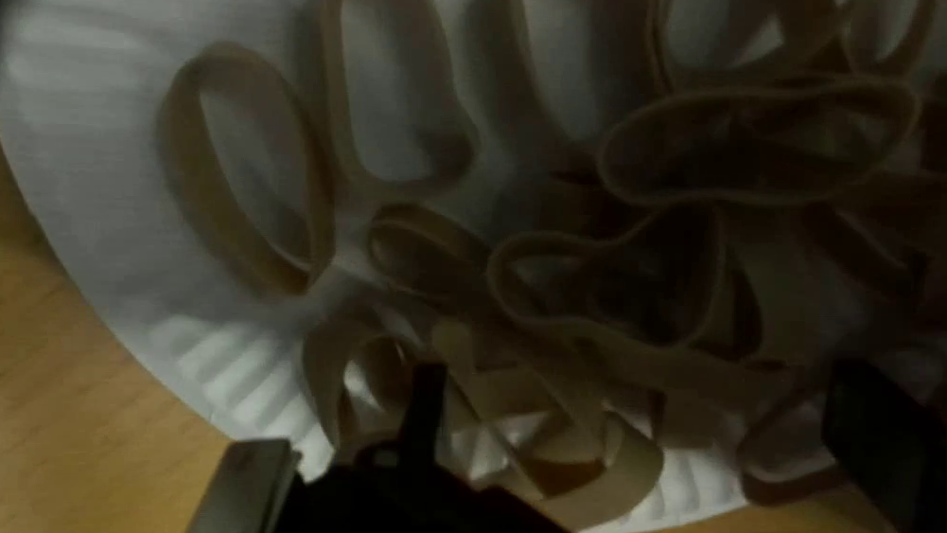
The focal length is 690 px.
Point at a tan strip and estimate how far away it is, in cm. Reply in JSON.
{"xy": [220, 222], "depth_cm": 16.2}
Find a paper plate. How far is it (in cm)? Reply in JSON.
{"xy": [95, 35], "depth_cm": 14.4}
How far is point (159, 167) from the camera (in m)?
0.159
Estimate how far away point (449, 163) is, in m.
0.158
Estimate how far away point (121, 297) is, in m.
0.170
